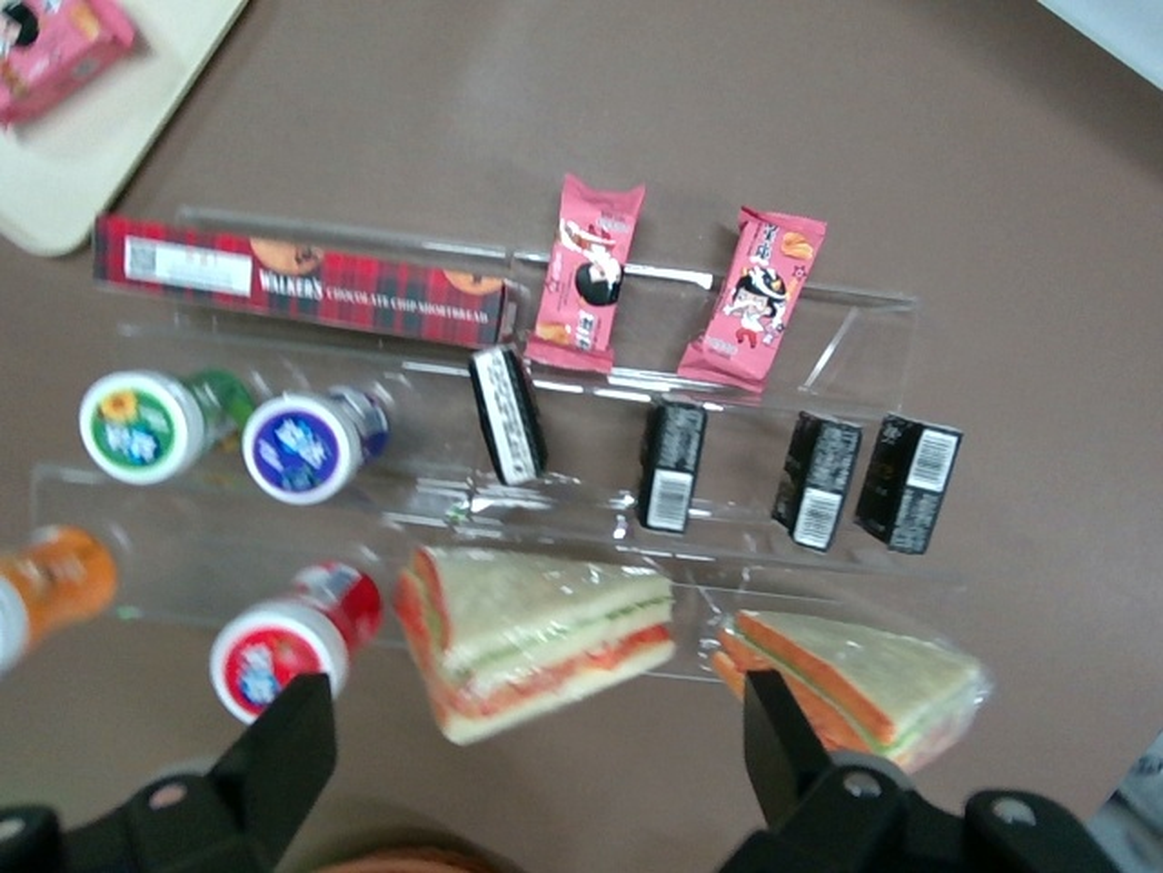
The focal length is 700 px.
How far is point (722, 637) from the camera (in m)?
0.390
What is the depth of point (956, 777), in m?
0.568
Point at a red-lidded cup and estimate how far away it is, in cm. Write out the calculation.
Location: (275, 655)
Endpoints: (222, 701), (378, 592)
Size in pixels = sqrt((378 - 222)^2 + (701 - 592)^2) = 190 px
Real size ≈ 9.1 cm
Depth = focal length * real size / size in pixels = 700 * 9.1 / 190 = 33.5 cm
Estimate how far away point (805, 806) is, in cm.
9.2
